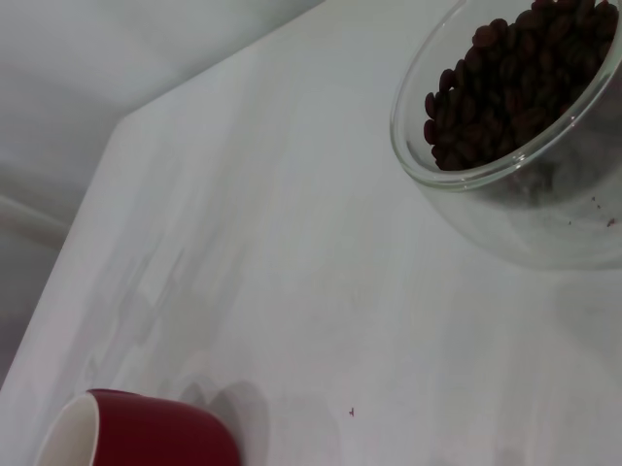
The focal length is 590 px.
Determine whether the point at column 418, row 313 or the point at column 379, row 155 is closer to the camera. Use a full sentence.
Of the two, the point at column 418, row 313 and the point at column 379, row 155, the one nearest the camera is the point at column 418, row 313.

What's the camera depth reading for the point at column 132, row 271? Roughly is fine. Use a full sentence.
Looking through the camera, the point at column 132, row 271 is about 550 mm away.

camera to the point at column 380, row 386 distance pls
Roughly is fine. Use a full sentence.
The distance from the camera to the point at column 380, row 386 is 261 mm.

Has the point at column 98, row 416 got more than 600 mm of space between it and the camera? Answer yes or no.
No

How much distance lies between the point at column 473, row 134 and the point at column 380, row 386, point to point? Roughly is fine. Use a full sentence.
From the point at column 473, row 134 to the point at column 380, row 386 it is 124 mm.

